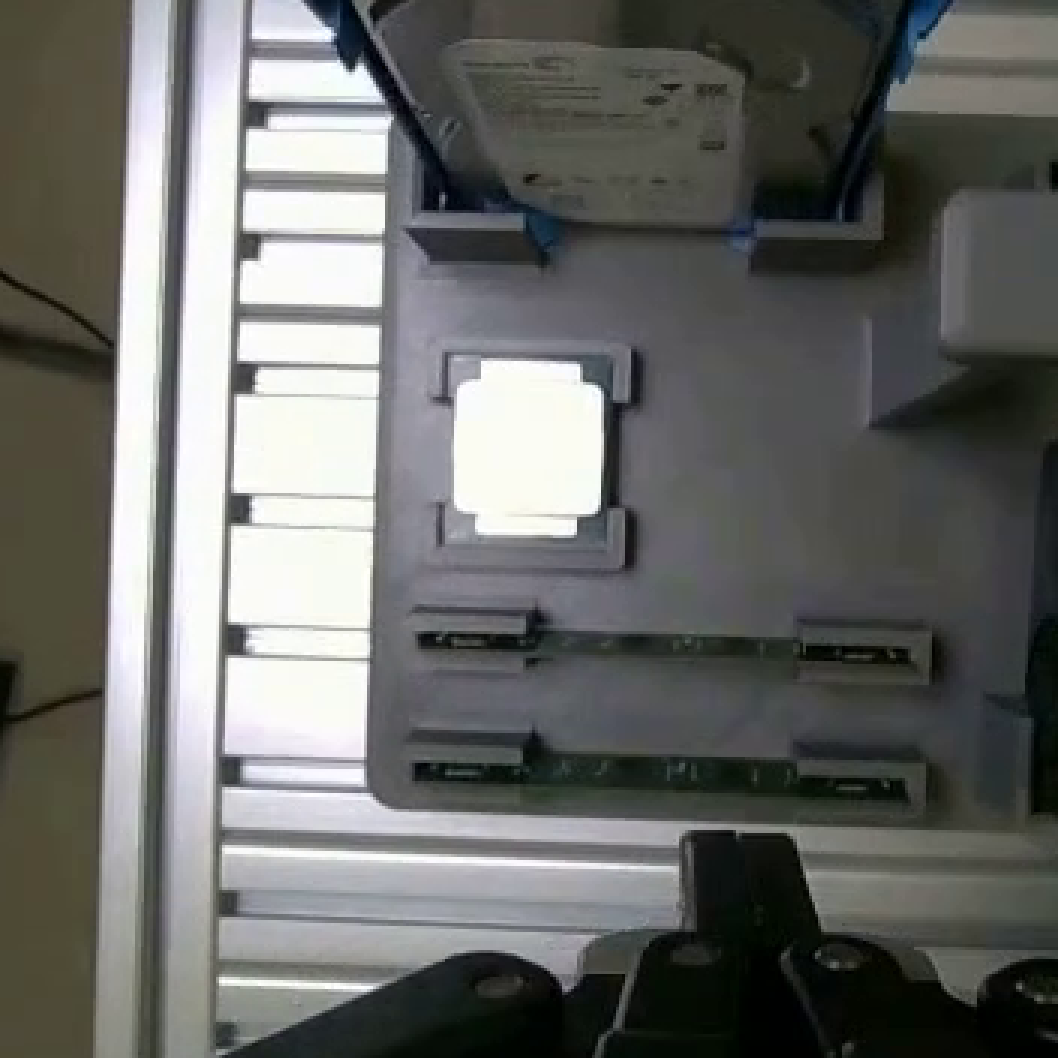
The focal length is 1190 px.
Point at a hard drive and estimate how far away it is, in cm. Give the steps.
Position in the image: (611, 49)
Endpoints: (327, 26), (916, 44)
Apparent size = √((916 − 327)² + (44 − 26)²) = 589 px
Actual size ≈ 11.0 cm
Distance = focal length × actual size ÷ apparent size = 1190 × 11.0 ÷ 589 = 22.2 cm
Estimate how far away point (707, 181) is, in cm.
29.9
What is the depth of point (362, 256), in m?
0.358
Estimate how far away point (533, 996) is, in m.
0.101
